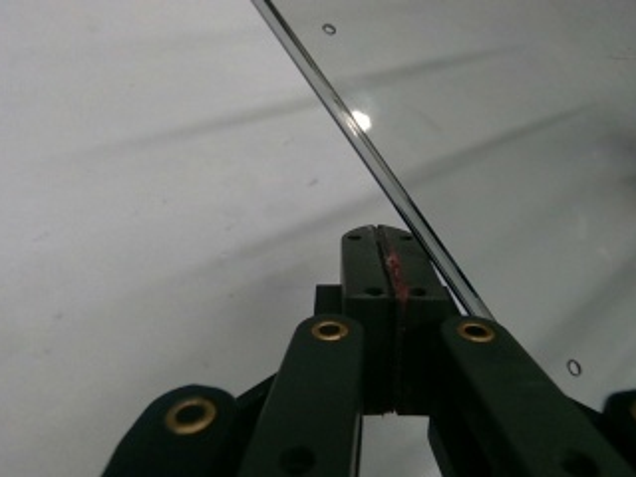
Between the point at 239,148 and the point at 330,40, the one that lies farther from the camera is the point at 330,40.
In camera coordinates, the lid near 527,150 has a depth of 19.8 cm.
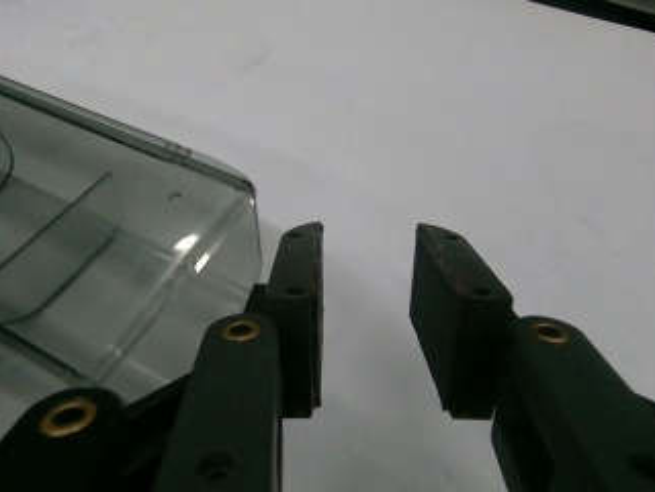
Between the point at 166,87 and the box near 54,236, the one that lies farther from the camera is the point at 166,87.
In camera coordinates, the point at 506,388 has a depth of 7.2 cm.
